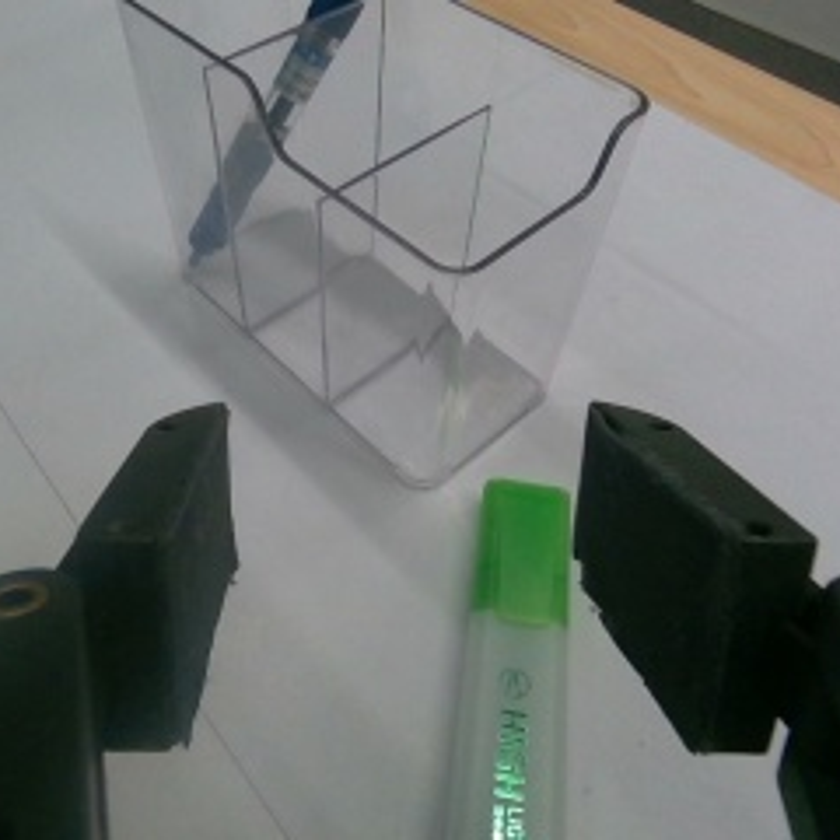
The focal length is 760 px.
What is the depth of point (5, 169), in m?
0.315
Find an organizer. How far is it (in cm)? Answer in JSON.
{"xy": [383, 187], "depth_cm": 18.4}
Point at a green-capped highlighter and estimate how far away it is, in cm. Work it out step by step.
Pixel: (502, 663)
Edges: (465, 659), (563, 662)
Apparent size = √((563 − 465)² + (662 − 659)²) = 98 px
Real size ≈ 2.3 cm
Distance from the camera = focal length × real size ÷ apparent size = 760 × 2.3 ÷ 98 = 17.8 cm
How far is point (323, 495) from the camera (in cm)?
22.1
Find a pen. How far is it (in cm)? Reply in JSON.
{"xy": [211, 222], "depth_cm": 22.6}
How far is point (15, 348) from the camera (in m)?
0.258
